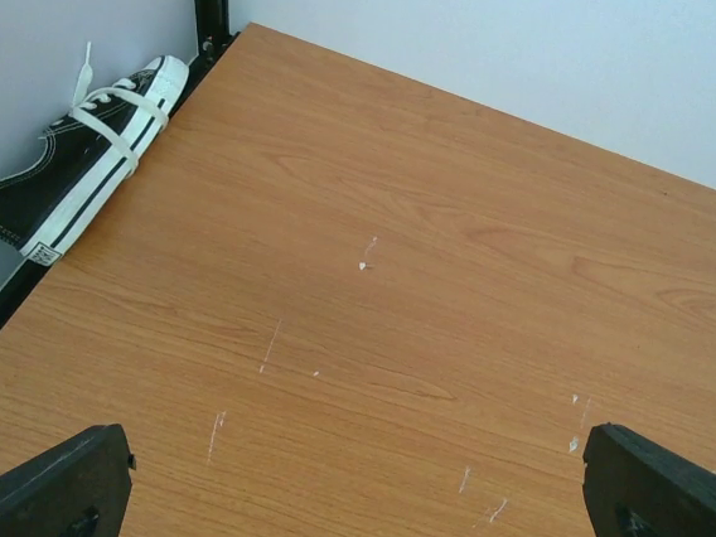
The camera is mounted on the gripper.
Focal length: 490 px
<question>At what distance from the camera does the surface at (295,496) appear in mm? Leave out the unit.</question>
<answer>316</answer>
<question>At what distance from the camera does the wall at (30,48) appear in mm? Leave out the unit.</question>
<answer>360</answer>
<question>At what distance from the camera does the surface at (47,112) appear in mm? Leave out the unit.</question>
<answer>398</answer>
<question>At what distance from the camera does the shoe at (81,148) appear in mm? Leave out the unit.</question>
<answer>390</answer>
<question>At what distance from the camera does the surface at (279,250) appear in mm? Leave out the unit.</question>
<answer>418</answer>
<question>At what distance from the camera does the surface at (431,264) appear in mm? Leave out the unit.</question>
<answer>445</answer>
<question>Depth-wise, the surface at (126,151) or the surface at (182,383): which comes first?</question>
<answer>surface at (182,383)</answer>
